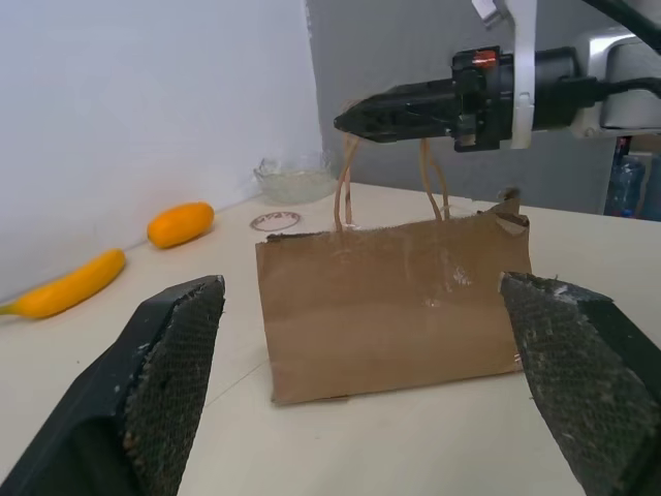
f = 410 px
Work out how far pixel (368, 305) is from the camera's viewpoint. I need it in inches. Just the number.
11.7
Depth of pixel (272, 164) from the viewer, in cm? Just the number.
91.0
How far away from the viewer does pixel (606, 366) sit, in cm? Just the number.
6.4
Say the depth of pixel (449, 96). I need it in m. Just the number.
0.222
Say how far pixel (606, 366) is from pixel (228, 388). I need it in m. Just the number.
0.337
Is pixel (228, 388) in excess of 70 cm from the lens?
no
